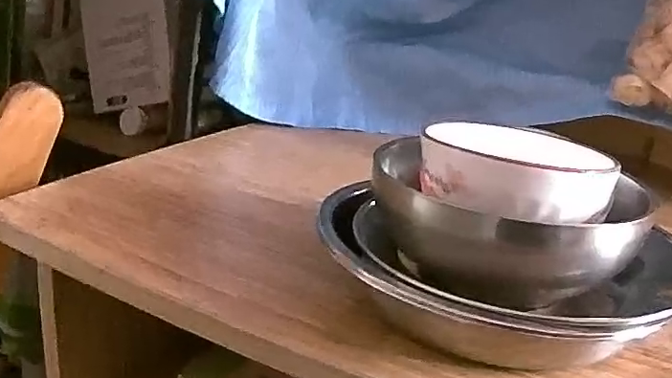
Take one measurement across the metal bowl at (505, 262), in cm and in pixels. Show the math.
Real size ~ 10.4 cm
Edge pixels: (381, 208), (636, 253)
Size in pixels = sqrt((636 - 381)**2 + (253 - 208)**2) = 259 px
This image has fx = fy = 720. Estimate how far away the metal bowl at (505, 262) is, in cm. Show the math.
Distance = focal length * real size / size in pixels = 720 * 10.4 / 259 = 28.9 cm
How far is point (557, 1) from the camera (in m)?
0.579
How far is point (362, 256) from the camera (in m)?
0.273
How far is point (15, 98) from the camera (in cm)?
39.3
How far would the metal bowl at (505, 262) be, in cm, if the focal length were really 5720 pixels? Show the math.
Distance = focal length * real size / size in pixels = 5720 * 10.4 / 259 = 229.7 cm
